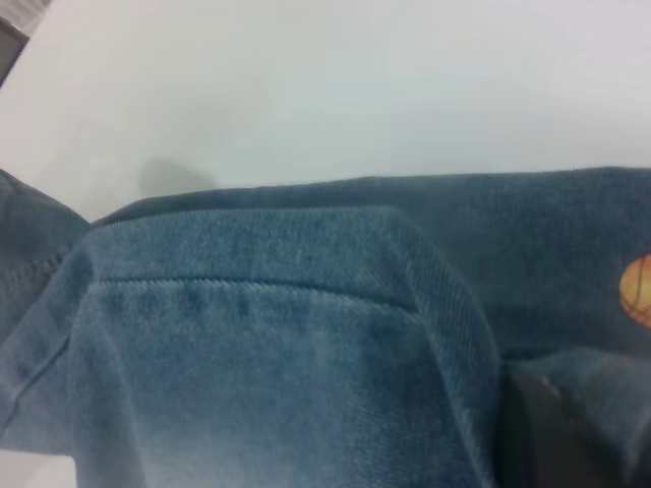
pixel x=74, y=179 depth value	57.6cm
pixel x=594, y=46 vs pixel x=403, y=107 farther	pixel x=403, y=107
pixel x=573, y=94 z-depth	31.5cm
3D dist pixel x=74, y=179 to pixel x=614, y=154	46.3cm
